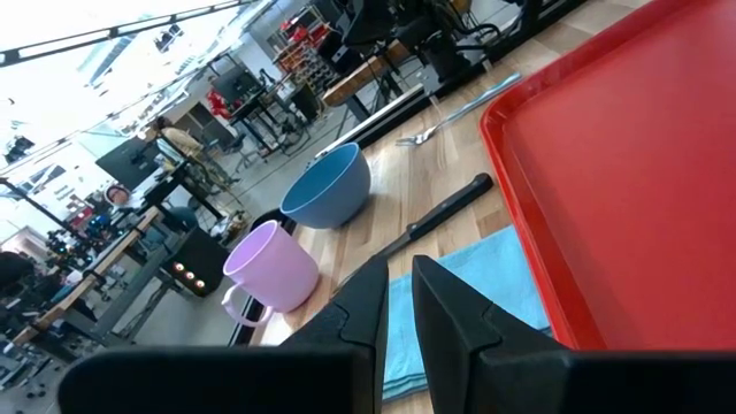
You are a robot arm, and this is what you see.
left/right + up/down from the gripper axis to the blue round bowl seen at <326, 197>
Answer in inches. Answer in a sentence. Shift 2.8 inches left and 3.8 inches down.
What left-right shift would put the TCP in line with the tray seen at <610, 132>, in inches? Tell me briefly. 8.0 inches right, roughly.
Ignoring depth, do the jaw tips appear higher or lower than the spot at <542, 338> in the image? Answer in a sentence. In the image, the jaw tips appear higher than the spot at <542, 338>.
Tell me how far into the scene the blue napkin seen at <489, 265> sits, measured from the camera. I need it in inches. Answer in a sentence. I'd say 11.8 inches.
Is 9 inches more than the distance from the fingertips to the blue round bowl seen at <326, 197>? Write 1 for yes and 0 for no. 0
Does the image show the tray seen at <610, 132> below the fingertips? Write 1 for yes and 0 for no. 0.
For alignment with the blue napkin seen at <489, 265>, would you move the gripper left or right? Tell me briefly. Easy: right.
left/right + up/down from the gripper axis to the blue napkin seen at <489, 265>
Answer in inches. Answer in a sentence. You'd move 3.4 inches right and 3.5 inches down.
